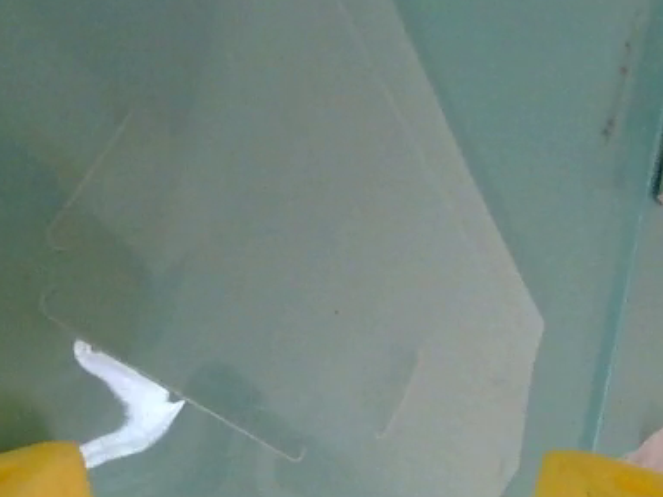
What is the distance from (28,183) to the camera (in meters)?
0.078

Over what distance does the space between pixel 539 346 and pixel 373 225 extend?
0.098 m

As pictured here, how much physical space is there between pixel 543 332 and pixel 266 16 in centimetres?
14.0

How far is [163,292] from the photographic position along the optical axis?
0.096 metres

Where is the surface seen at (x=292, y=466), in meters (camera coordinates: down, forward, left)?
(0.042, 0.128, 0.008)

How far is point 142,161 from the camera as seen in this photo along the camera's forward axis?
0.295ft

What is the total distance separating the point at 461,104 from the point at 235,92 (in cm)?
6.3

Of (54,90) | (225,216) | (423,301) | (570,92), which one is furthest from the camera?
(570,92)

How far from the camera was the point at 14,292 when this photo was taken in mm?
80

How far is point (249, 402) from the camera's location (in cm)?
11.5

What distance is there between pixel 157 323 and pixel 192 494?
3.2 centimetres

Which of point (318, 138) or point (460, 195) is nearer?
point (318, 138)

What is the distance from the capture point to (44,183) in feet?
0.262

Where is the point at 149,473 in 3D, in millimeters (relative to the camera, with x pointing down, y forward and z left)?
(35, 101, 28)

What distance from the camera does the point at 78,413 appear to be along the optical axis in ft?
0.295

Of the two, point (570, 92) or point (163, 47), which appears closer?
point (163, 47)

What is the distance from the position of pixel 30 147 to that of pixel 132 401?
39 millimetres

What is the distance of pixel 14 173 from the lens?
77 millimetres

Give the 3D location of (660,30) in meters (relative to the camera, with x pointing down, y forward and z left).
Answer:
(-0.072, 0.230, -0.109)

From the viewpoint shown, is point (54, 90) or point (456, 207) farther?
point (456, 207)

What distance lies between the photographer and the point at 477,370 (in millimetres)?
179

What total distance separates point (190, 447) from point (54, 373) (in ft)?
0.097

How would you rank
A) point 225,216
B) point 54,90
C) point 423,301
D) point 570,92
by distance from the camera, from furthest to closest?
point 570,92
point 423,301
point 225,216
point 54,90
